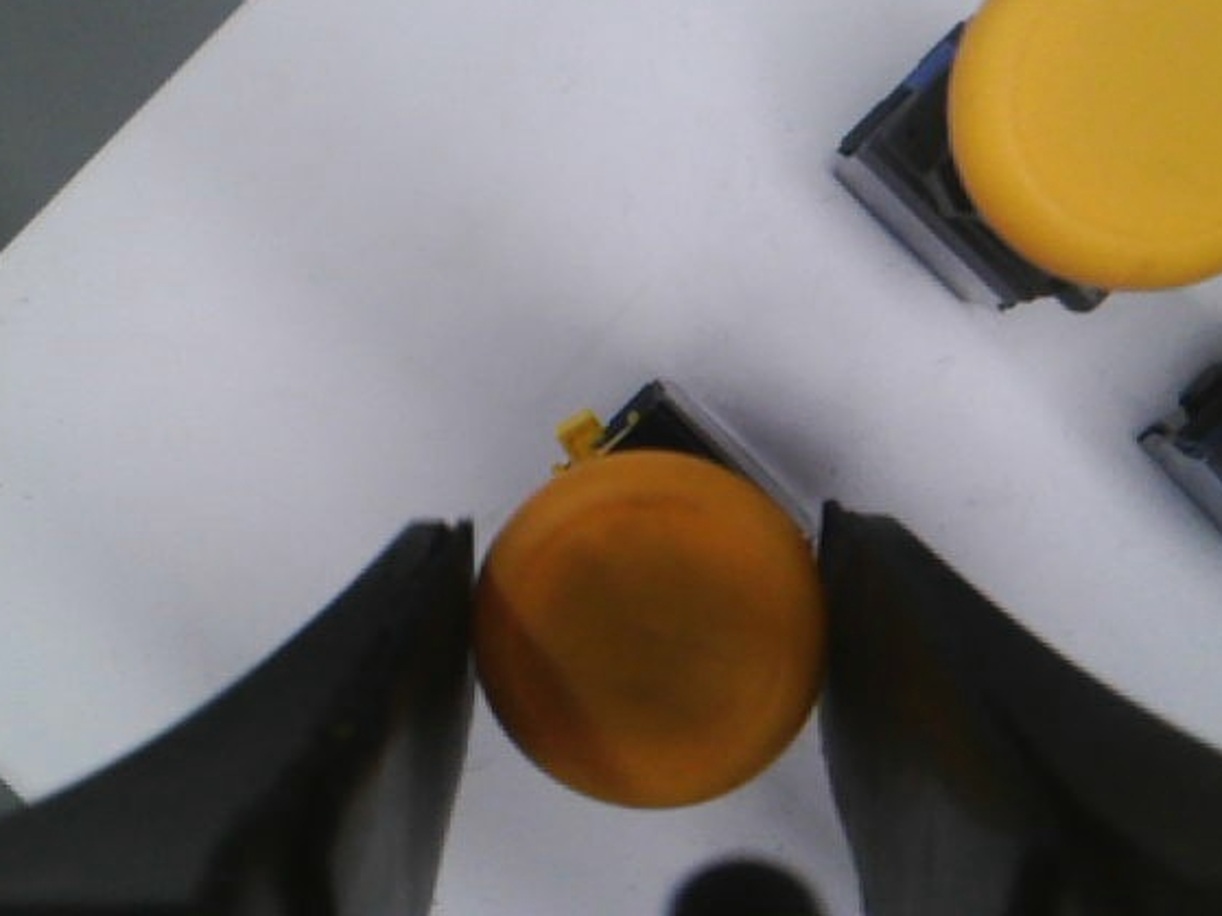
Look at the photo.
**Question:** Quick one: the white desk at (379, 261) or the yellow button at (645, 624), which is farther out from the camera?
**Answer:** The white desk

